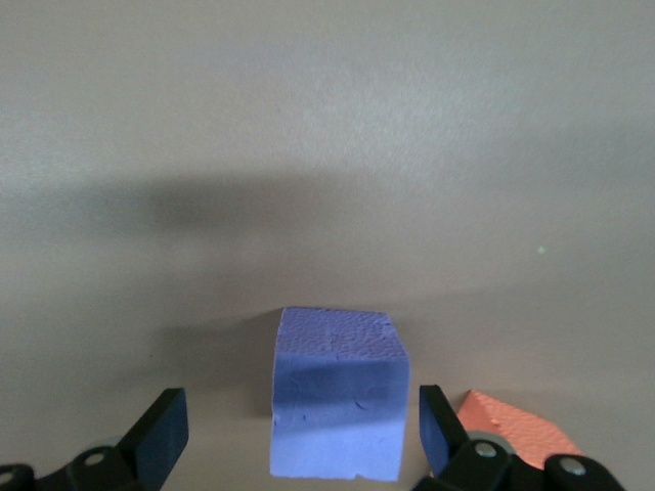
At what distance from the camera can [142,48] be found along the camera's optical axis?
0.611 ft

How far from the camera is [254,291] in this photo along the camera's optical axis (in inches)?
8.45

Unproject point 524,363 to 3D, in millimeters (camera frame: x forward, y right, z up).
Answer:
(231, 114, -69)

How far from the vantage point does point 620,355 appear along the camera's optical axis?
9.17 inches

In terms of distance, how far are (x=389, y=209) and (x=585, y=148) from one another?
10.8 centimetres

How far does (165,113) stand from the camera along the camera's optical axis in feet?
0.63

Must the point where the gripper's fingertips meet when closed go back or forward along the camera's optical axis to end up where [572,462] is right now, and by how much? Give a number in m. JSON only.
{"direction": "back", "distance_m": 0.069}

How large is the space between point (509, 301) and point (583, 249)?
0.163 ft

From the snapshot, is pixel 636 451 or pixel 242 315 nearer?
pixel 242 315

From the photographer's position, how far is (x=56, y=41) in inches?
7.24

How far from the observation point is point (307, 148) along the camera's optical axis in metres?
0.20

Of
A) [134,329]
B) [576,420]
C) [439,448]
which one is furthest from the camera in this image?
[576,420]

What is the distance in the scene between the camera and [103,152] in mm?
195

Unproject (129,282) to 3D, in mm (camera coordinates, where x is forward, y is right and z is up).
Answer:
(210, -107, -19)

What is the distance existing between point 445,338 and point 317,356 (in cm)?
9.2

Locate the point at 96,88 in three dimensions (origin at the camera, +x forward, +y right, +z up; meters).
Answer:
(0.189, -0.112, 0.076)

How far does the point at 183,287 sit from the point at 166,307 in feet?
0.05

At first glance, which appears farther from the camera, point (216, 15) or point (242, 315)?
point (242, 315)

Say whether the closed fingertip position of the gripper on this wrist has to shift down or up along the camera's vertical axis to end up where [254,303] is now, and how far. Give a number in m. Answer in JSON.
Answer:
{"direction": "up", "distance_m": 0.029}

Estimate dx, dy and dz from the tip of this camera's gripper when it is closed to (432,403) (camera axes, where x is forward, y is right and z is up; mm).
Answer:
(-32, 45, 7)

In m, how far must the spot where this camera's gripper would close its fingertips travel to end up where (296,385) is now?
0.006

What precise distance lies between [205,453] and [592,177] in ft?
0.88

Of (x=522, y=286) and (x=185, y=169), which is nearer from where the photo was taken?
(x=185, y=169)

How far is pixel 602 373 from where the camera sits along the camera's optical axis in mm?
235

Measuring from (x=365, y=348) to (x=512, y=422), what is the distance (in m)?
0.11

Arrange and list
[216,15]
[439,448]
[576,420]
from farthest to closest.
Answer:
[576,420] > [216,15] > [439,448]

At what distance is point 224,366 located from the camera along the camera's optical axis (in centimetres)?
22.3
